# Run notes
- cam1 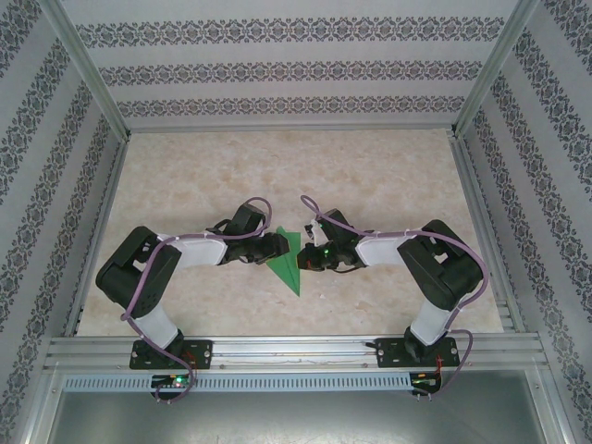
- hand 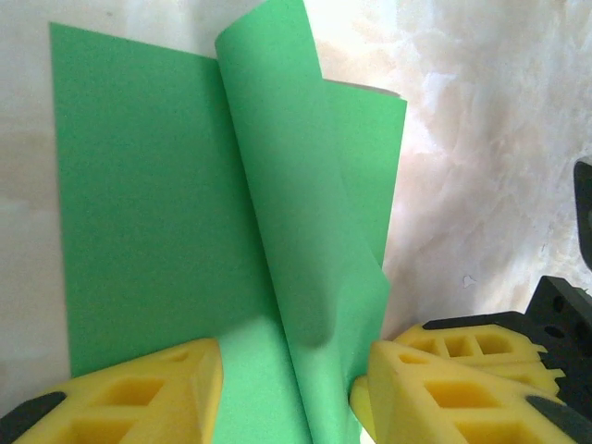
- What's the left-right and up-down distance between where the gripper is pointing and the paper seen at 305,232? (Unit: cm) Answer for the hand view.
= right 0.3; up 2.6
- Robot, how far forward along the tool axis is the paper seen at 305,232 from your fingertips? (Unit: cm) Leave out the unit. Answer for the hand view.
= 1.9
